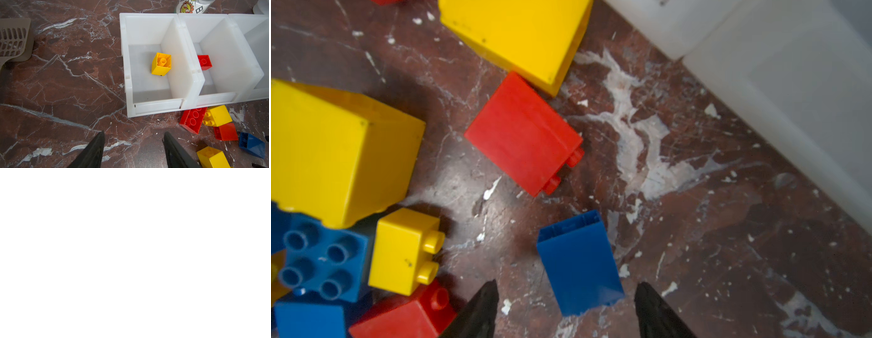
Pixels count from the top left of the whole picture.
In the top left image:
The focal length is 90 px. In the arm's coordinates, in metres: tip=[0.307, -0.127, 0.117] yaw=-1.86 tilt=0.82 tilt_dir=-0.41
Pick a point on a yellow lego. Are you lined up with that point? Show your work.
Yellow lego: at (161, 64)
Spot straight below the gripper: (127, 128)
Offset right in the picture ≈ 0.067 m
Offset up in the picture ≈ 0.118 m
Picture right, in the arm's axes = (cos(yaw), sin(yaw)) = (cos(-1.86), sin(-1.86)) = (-0.285, -0.958)
Picture up, in the arm's axes = (-sin(yaw), cos(yaw)) = (0.958, -0.285)
Move = offset right × picture right + offset up × picture up = 0.067 × (-0.285, -0.958) + 0.118 × (0.958, -0.285) = (0.094, -0.098) m
Target = tip + move = (0.307, -0.127) + (0.094, -0.098) = (0.401, -0.225) m
Distance to move = √(0.094² + (-0.098)²) = 0.136 m
Lined up (within 0.02 m)? 0.136 ≥ 0.02, so no
